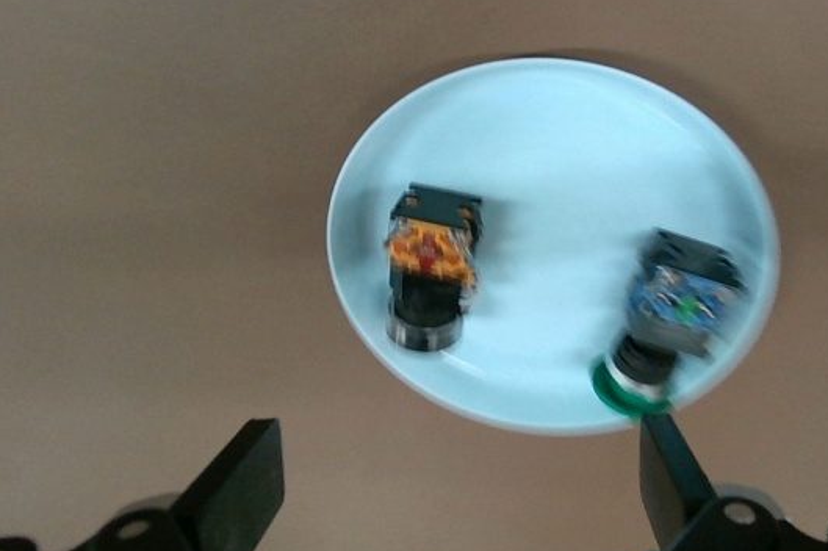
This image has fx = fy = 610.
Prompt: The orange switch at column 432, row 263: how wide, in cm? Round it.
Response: Approx. 4cm.

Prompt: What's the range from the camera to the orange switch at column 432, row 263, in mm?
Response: Approx. 240mm.

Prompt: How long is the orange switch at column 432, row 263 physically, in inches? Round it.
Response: Approx. 3in.

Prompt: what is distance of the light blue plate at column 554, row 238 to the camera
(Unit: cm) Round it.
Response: Approx. 26cm.

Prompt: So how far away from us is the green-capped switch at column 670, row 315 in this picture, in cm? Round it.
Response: Approx. 24cm.

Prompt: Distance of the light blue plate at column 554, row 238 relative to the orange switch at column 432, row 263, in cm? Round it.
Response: Approx. 5cm.

